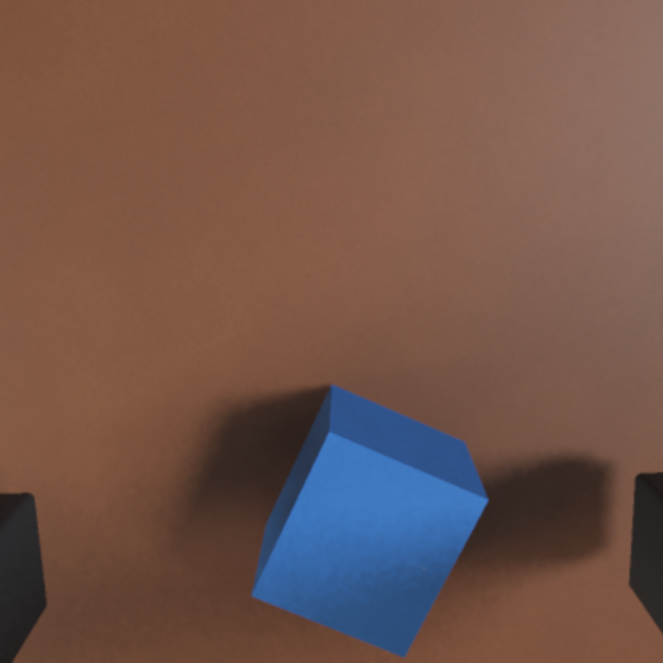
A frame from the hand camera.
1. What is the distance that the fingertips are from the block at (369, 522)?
1.3 cm
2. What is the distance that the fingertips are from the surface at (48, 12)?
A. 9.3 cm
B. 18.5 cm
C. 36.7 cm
A
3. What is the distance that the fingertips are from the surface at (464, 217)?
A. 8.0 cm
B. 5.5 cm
B
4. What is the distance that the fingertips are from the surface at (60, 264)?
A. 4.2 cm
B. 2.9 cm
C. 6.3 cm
C
